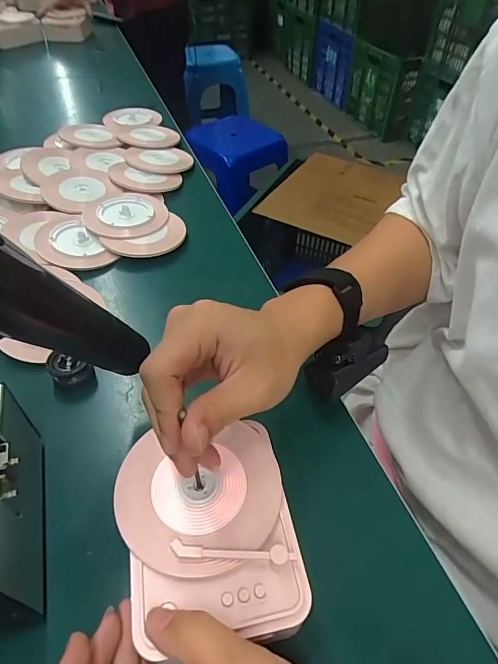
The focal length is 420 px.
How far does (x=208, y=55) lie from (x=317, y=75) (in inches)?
38.19

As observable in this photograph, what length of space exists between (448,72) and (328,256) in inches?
45.33

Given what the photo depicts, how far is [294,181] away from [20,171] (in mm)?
800

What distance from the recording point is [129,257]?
47.8 centimetres

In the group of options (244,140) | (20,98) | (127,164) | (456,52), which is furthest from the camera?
(456,52)

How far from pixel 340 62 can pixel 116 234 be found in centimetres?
234.4

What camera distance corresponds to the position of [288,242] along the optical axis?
1.436m

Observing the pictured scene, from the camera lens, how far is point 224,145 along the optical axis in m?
1.272

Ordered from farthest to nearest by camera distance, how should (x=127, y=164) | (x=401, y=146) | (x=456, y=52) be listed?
(x=401, y=146), (x=456, y=52), (x=127, y=164)

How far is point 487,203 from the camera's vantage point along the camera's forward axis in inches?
9.33

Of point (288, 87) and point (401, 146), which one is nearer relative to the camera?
point (401, 146)

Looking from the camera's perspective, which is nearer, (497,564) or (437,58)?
(497,564)

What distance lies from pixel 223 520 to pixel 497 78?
307mm

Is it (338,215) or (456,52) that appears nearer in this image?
(338,215)

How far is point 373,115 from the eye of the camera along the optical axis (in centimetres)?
213.5

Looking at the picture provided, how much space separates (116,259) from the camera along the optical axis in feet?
1.564

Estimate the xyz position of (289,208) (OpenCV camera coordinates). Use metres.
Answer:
(0.109, -0.328, 1.110)

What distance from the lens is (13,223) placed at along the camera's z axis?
50.7cm

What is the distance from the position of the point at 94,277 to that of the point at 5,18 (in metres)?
0.928

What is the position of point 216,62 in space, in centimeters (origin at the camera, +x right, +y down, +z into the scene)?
(-13.2, -110.4, 171.6)

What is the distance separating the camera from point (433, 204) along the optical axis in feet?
1.107

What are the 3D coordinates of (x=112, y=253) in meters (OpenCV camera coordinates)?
(-0.156, -0.089, 0.477)

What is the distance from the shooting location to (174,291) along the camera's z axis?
0.465 m
